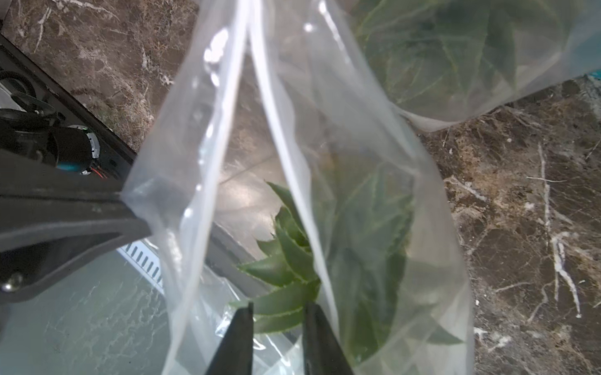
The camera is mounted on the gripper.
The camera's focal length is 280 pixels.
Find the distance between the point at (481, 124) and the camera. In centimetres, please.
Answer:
31.6
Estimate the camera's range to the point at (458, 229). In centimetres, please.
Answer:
33.4
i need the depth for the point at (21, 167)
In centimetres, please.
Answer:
8.6
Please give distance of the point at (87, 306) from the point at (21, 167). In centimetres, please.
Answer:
44.9
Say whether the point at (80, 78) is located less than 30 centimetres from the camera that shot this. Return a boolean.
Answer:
false
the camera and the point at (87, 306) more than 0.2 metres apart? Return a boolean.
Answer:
true
